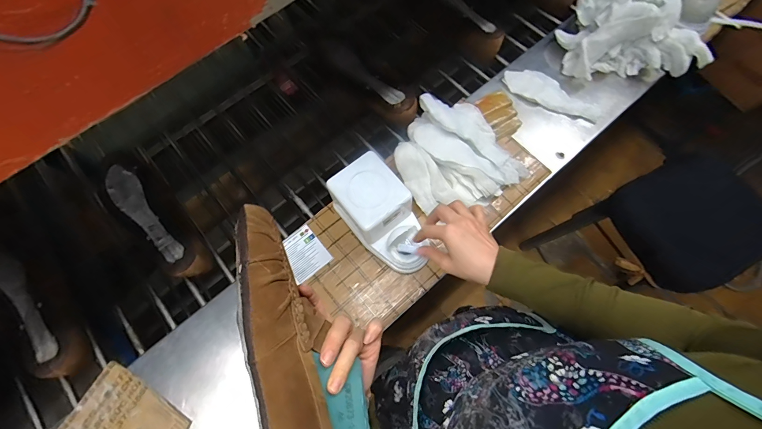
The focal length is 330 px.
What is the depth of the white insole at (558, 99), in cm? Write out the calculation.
Opposite edges: (504, 72), (599, 116)
Physical span ≈ 21.9 cm
Span in pixels = √((599 - 504)² + (116 - 72)²) = 105 px
Depth = focal length × physical span / span in pixels = 330 × 21.9 / 105 = 68.8 cm
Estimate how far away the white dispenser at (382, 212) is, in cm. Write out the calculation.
Opposite edges: (344, 167), (424, 266)
Physical span ≈ 21.1 cm
Span in pixels = √((424 - 344)² + (266 - 167)²) = 127 px
Depth = focal length × physical span / span in pixels = 330 × 21.1 / 127 = 54.8 cm
